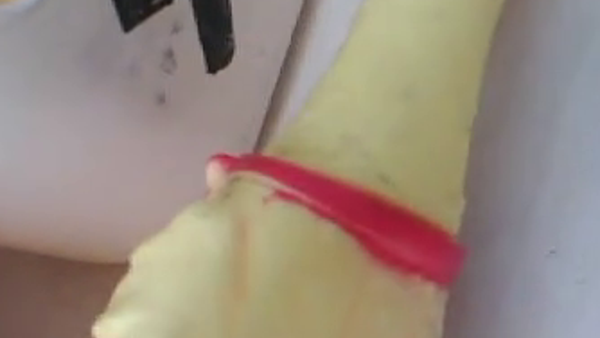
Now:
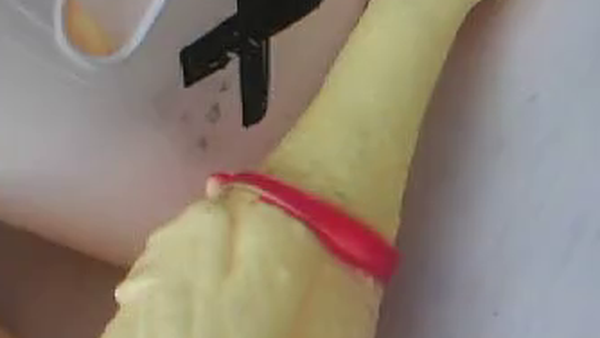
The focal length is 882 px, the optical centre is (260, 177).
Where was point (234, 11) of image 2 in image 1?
out of view
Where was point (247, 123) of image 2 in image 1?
[212, 69]
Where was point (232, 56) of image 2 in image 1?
out of view
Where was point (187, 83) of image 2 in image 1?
[127, 27]
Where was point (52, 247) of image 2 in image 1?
[16, 256]
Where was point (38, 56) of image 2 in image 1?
out of view
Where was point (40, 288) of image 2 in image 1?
[9, 306]
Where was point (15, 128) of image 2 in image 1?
out of view
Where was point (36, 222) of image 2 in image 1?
out of view
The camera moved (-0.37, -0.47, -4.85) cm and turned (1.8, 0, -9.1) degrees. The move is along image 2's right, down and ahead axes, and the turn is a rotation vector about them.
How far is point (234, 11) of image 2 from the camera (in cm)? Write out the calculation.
Same point in image 1: out of view, so can't triangulate
Estimated depth ≈ 23.9 cm
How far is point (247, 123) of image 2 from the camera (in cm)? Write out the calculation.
Same point in image 1: (212, 69)
Lens distortion: small
Without the rotation = (212, 69) rotated by (-1.8, 0, 9.1) degrees = (228, 91)
Disparity in y = 91 - 123 = -32 px
Pixels from centre = 91 - 177 = -86 px
Depth = (focal length * move down - pixels from centre * move ahead) / disparity = (882 * (-0.47) - (-86) * (-4.85)) / (-32) = (-414.54 - 417.1) / (-32) = -831.64 / (-32) = 26.0 cm
